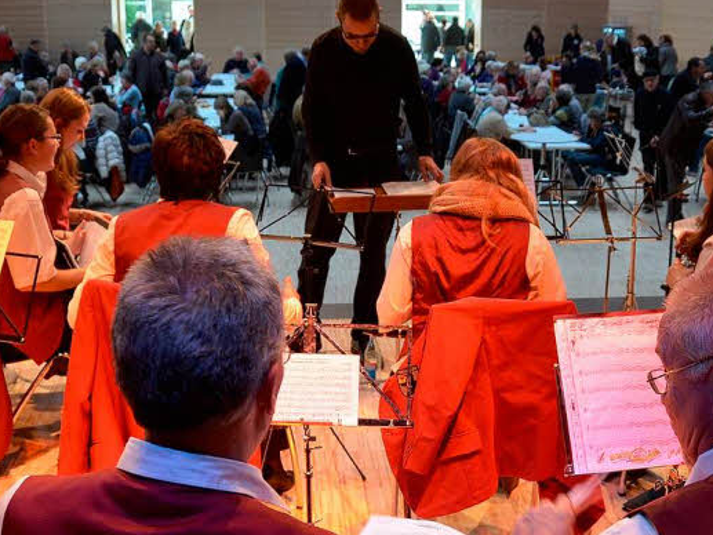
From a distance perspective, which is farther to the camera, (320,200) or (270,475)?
(320,200)

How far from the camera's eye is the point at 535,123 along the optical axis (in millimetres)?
10982

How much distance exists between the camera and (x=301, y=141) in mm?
8874

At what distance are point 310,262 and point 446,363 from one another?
2.21 metres

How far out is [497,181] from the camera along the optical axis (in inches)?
156

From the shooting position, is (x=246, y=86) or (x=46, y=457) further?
(x=246, y=86)

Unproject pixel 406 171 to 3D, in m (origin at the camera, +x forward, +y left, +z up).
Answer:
(10.55, -0.47, 0.89)

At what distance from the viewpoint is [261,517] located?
1.45m

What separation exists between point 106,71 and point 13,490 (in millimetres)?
14759

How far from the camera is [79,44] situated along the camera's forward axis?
20.3 metres

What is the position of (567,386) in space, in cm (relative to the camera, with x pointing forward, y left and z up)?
(267, -50, -28)

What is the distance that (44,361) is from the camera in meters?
4.72

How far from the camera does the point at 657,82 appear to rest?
38.0ft

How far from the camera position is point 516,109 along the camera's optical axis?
1242 cm

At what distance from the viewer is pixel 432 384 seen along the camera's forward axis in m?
3.41

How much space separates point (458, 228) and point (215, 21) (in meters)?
16.7

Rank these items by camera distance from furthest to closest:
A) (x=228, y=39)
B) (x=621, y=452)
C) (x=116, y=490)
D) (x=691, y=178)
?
1. (x=228, y=39)
2. (x=691, y=178)
3. (x=621, y=452)
4. (x=116, y=490)

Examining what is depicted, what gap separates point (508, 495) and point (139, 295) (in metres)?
3.12

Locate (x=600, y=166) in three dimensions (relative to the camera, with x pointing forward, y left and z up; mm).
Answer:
(10182, -2214, 919)

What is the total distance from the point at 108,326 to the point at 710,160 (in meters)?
2.10

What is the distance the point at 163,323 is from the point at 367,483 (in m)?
3.15

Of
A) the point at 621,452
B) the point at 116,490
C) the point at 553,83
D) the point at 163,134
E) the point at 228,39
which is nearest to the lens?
the point at 116,490

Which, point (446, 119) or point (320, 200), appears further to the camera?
point (446, 119)
